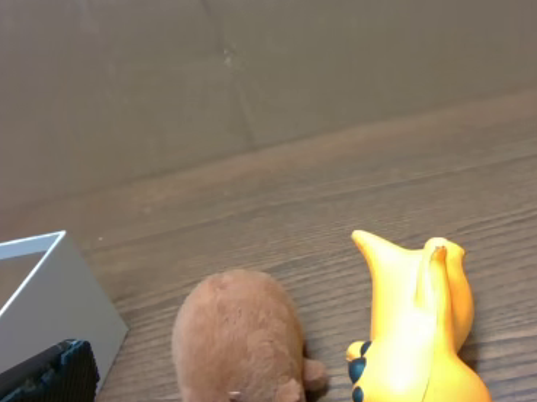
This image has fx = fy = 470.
Would moving the gripper right in the camera's view bring it closer to the yellow plastic toy?
yes
Which thirds line could the yellow plastic toy reach without crossing the centre of the frame: left or right?
right
